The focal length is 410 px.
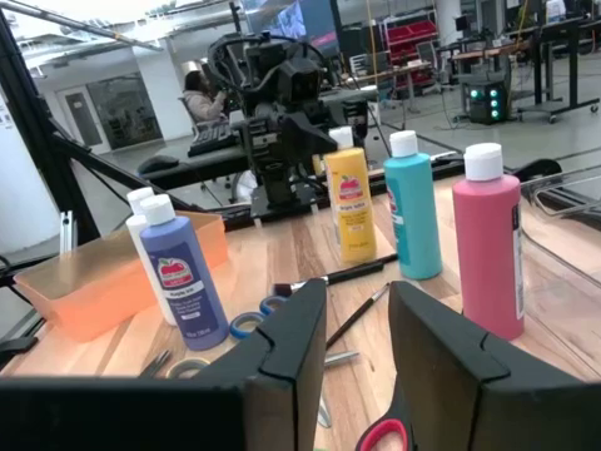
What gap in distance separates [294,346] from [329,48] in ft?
3.81

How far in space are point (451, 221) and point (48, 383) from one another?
0.59 metres

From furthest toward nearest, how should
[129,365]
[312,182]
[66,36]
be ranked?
1. [66,36]
2. [312,182]
3. [129,365]

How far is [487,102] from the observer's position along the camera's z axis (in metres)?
4.44

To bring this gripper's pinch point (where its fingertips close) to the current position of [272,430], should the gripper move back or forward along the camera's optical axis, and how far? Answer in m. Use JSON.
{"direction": "back", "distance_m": 0.062}

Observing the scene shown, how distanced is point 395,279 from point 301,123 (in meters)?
0.22

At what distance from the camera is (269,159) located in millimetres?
719

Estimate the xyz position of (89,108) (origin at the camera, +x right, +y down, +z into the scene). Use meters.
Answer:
(-2.309, -1.285, 4.565)

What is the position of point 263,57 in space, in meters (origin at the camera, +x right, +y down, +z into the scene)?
(-0.049, -0.225, 0.546)

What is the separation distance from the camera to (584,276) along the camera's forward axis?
0.38m

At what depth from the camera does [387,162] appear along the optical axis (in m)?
0.42

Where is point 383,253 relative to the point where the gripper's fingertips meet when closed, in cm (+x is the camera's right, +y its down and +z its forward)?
(9.5, 1.8, 42.6)

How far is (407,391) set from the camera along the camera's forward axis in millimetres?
88

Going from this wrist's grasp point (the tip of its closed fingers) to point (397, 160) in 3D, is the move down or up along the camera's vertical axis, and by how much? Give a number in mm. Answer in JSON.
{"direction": "up", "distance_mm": 86}

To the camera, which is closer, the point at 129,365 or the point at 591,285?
the point at 591,285

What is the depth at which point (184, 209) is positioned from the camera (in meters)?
0.76

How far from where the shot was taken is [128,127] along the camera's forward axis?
15.358 ft

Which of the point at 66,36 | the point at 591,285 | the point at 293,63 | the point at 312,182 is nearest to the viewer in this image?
the point at 591,285

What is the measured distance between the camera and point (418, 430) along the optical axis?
0.270ft

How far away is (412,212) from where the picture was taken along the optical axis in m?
0.42

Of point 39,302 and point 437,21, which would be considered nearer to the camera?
point 39,302

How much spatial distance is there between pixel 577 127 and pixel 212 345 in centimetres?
445.9

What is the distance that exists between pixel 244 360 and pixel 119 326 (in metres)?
0.52

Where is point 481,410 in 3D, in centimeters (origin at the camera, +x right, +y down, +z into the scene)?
(2.6, 2.6, 5.6)

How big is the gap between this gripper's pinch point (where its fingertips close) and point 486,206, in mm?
221

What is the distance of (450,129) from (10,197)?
4546 millimetres

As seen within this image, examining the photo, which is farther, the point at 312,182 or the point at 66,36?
the point at 66,36
